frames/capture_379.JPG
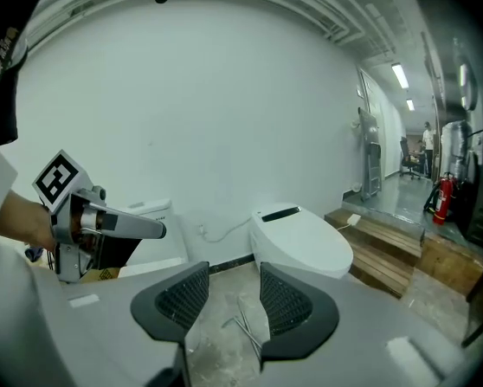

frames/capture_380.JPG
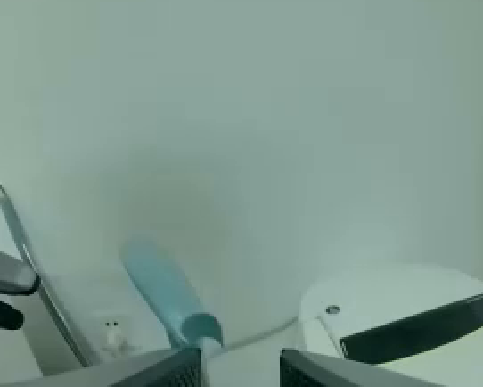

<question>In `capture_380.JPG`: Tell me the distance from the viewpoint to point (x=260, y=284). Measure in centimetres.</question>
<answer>Around 47.5 cm.</answer>
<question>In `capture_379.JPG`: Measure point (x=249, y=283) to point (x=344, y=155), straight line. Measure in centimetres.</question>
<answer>Straight line: 161.0 cm.</answer>
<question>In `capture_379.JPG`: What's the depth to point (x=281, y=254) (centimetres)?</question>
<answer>Around 53.4 cm.</answer>
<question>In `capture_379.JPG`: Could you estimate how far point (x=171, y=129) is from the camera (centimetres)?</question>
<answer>Point (x=171, y=129) sits about 66.1 cm away.</answer>
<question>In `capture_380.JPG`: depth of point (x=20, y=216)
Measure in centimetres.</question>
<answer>Depth: 40.6 cm.</answer>
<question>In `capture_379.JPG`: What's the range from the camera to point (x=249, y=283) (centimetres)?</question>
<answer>The camera is 83.9 cm from point (x=249, y=283).</answer>
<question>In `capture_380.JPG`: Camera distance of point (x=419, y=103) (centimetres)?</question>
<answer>Looks like 47.6 cm.</answer>
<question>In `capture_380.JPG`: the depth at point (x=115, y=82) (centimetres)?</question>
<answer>Looks like 40.4 cm.</answer>
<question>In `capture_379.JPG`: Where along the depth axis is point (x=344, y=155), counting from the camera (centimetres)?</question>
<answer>It's 125.5 cm away.</answer>
